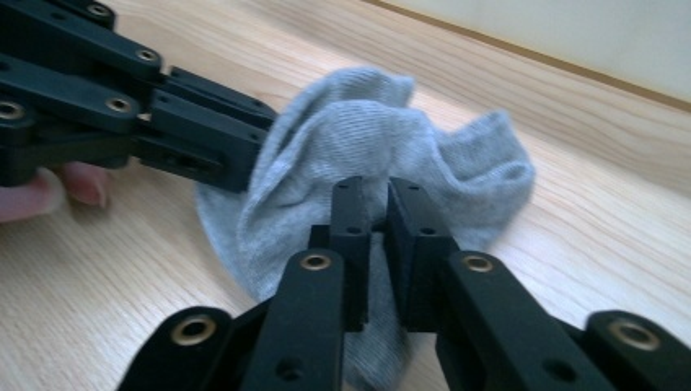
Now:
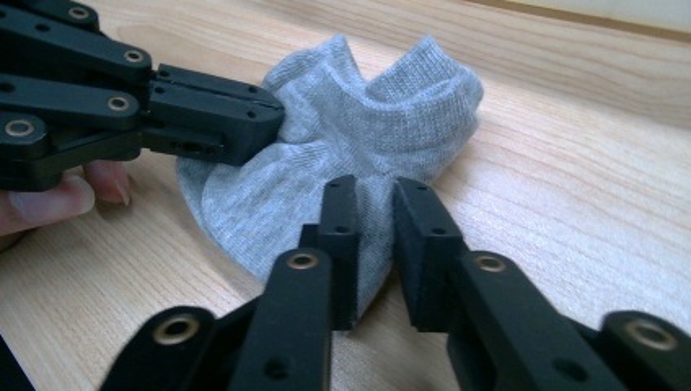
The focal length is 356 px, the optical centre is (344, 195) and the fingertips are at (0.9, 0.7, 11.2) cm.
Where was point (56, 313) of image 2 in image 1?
[15, 329]
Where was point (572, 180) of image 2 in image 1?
[568, 228]
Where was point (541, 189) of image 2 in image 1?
[539, 235]
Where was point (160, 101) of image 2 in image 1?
[163, 109]
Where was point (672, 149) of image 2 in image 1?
[658, 206]
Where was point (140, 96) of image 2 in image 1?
[142, 103]
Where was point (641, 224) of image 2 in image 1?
[631, 278]
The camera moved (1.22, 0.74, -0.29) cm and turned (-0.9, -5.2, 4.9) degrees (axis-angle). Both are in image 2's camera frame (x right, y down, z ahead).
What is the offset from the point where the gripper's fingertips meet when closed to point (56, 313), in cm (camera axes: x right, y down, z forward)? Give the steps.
Match in image 1: (15, 329)
Lens distortion: small
With the camera's turn undone = (15, 329) rotated by (0.9, 5.2, -4.9) degrees = (83, 337)
Parallax in x = 83 - 56 = 27 px
Pixels from centre = 83 - 344 = -261 px
Depth = (focal length * move right - pixels from centre * move ahead) / parallax = (356 * 1.22 - (-261) * (-0.29)) / 27 = (434.32 - 75.69) / 27 = 358.63 / 27 = 13.3 cm
Right of the camera ≈ -10.9 cm
Down from the camera ≈ 4.5 cm
Offset = (right, down, depth) - fingertips = (-10.9, 4.5, 13.3) - (0.9, 0.7, 11.2) = (-11.8, 3.8, 2.1) cm
Between the fingers? no
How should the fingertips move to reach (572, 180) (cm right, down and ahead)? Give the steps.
Match in image 1: (568, 228)
Lens distortion: small
With the camera's turn undone = (568, 228) rotated by (0.9, 5.2, -4.9) degrees = (618, 202)
Parallax in x = 618 - 572 = 46 px
Pixels from centre = 618 - 344 = 274 px
Depth = (focal length * move right - pixels from centre * move ahead) / parallax = (356 * 1.22 - 274 * (-0.29)) / 46 = (434.32 - (-79.46)) / 46 = 513.78 / 46 = 11.2 cm
Right of the camera = (x - centre x) * depth / focal length = (572 - 344) * 11.2 / 356 = 7.2 cm
Down from the camera = (y - centre y) * depth / focal length = (180 - 195) * 11.2 / 356 = -0.5 cm
Offset = (right, down, depth) - fingertips = (7.2, -0.5, 11.2) - (0.9, 0.7, 11.2) = (6.3, -1.2, 0.0) cm
Between the fingers? no
